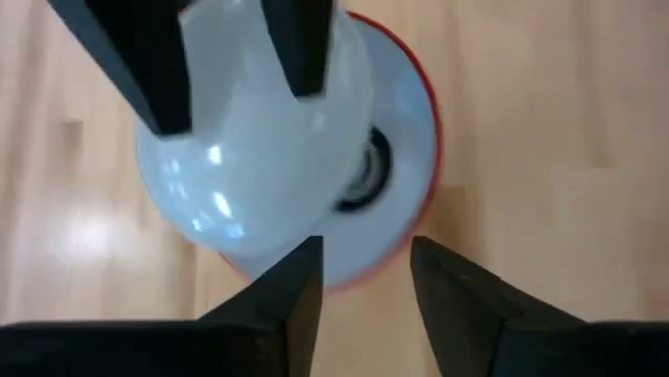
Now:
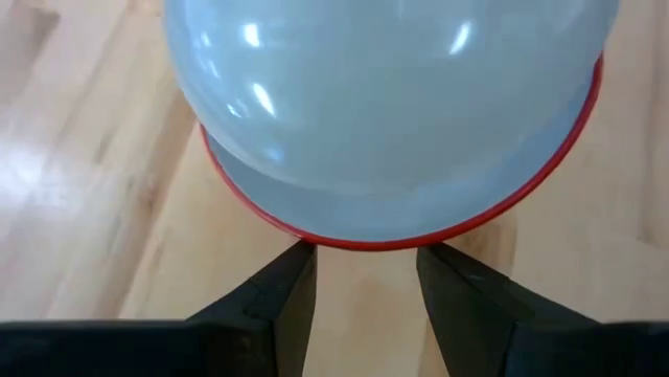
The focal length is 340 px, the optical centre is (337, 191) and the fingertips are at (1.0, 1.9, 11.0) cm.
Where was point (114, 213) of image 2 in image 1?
[165, 264]
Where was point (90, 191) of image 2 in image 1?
[144, 253]
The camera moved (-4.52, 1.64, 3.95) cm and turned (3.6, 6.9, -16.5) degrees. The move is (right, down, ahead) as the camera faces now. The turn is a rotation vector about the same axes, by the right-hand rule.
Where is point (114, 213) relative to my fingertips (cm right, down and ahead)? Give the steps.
In image 1: (165, 264)
Lens distortion: small
With the camera's turn undone = (165, 264) rotated by (-3.6, -6.9, 16.5) degrees = (89, 230)
Disparity in x = 89 - 114 = -25 px
Pixels from centre = 89 - 337 = -248 px
Depth = (focal length * move right - pixels from centre * move ahead) / disparity = (340 * (-4.52) - (-248) * 3.95) / (-25) = (-1536.8 - (-979.6)) / (-25) = -557.2 / (-25) = 22.3 cm
Right of the camera ≈ -14.8 cm
Down from the camera ≈ 1.4 cm
Offset = (right, down, depth) - fingertips = (-14.8, 1.4, 22.3) - (1.0, 1.9, 11.0) = (-15.8, -0.5, 11.3) cm
If I closed now, would that point be between the fingertips? no
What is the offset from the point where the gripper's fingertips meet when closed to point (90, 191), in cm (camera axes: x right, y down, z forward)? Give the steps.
In image 1: (144, 253)
Lens distortion: small
With the camera's turn undone = (144, 253) rotated by (-3.6, -6.9, 16.5) degrees = (70, 212)
Disparity in y = 212 - 191 = 21 px
Pixels from centre = 212 - 191 = 21 px
Depth = (focal length * move down - pixels from centre * move ahead) / disparity = (340 * 1.64 - 21 * 3.95) / 21 = (557.6 - 82.95) / 21 = 474.65 / 21 = 22.6 cm
Right of the camera ≈ -16.7 cm
Down from the camera ≈ -0.1 cm
Offset = (right, down, depth) - fingertips = (-16.7, -0.1, 22.6) - (1.0, 1.9, 11.0) = (-17.7, -2.0, 11.6) cm
If I closed now, would that point be between the fingertips? no
